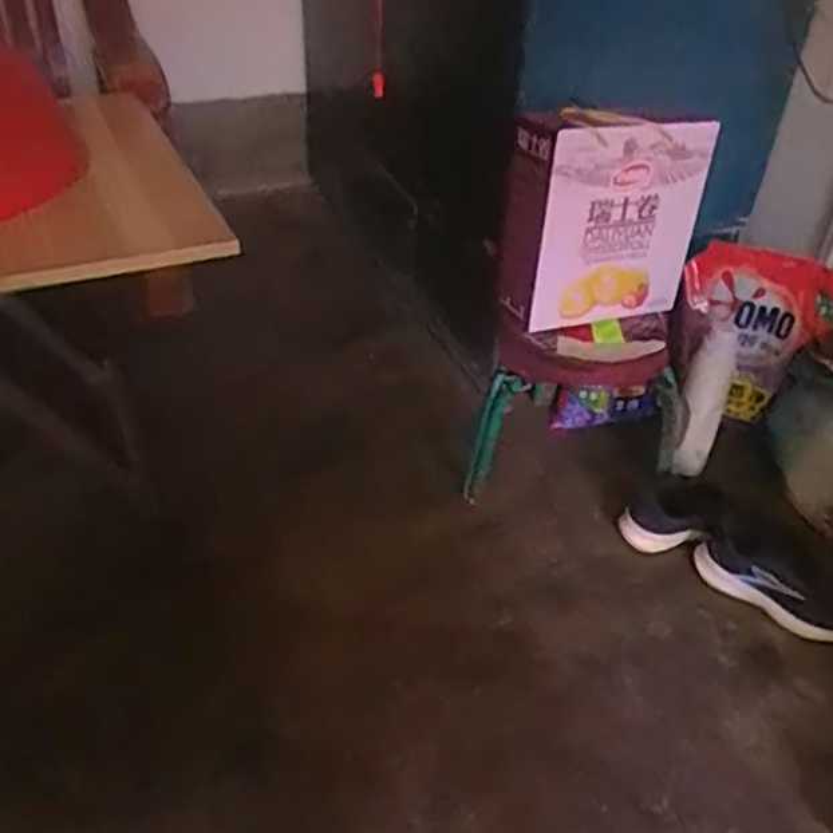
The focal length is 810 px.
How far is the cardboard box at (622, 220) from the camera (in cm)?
108.9
